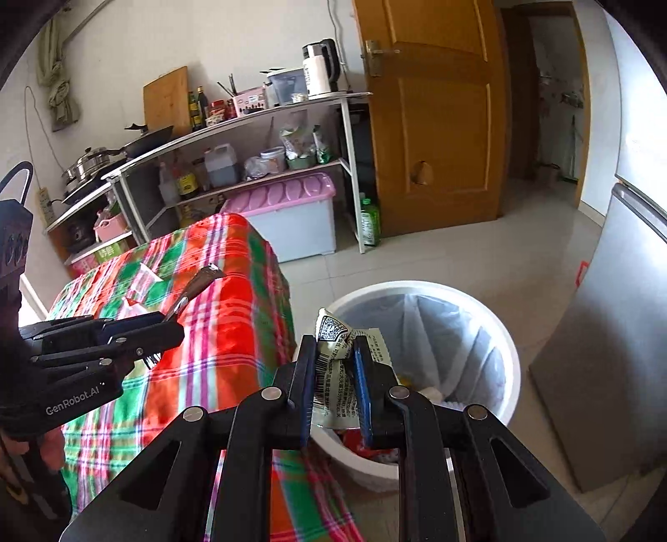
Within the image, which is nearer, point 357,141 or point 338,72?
point 338,72

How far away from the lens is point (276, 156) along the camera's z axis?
3.732ft

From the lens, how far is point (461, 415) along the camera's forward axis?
0.066m

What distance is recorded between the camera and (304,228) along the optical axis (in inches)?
44.16

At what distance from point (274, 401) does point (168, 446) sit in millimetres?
37

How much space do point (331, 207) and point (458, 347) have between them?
882mm

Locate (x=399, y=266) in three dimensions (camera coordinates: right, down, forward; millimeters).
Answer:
(298, -63, 1110)

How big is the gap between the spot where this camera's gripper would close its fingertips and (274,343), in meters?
0.203

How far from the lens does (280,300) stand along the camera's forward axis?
0.420 metres

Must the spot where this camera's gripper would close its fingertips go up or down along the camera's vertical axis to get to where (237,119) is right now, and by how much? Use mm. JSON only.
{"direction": "up", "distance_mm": 624}

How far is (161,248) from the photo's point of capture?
0.438 metres

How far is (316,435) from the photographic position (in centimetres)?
19.3

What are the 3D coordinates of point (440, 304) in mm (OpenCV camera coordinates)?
(144, 32, 316)

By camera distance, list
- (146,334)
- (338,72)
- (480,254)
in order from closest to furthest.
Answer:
(146,334) → (338,72) → (480,254)

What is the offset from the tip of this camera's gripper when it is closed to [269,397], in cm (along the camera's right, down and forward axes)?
(-2.1, 0.0, -5.5)

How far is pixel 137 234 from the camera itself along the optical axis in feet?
3.071

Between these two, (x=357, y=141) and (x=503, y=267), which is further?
(x=357, y=141)

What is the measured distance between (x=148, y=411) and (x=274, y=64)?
1472mm

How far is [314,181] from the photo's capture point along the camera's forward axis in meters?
1.176

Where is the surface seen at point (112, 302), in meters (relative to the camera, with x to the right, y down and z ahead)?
(-0.378, 0.037, 0.322)

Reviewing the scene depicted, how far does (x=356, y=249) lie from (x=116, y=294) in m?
1.053

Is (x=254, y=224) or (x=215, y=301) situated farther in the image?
(x=254, y=224)

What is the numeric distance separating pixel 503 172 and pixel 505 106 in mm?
395

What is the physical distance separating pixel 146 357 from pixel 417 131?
1.221 m

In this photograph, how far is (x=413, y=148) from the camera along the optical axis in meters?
1.022

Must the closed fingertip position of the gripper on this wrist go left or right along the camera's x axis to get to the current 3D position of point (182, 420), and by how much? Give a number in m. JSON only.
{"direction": "left", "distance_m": 0.047}

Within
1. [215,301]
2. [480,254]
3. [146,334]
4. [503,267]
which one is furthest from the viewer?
[480,254]
